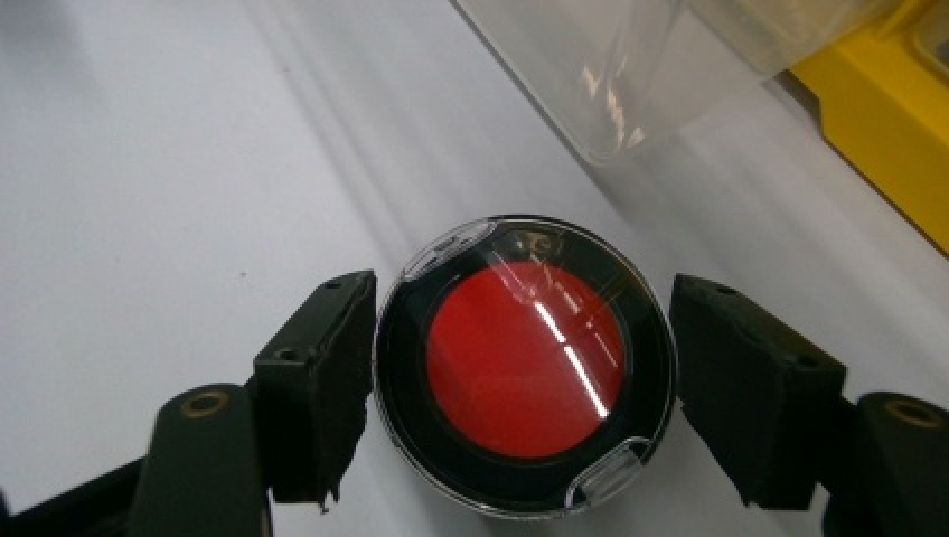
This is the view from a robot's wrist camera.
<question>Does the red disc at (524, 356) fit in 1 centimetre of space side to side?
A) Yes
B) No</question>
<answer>B</answer>
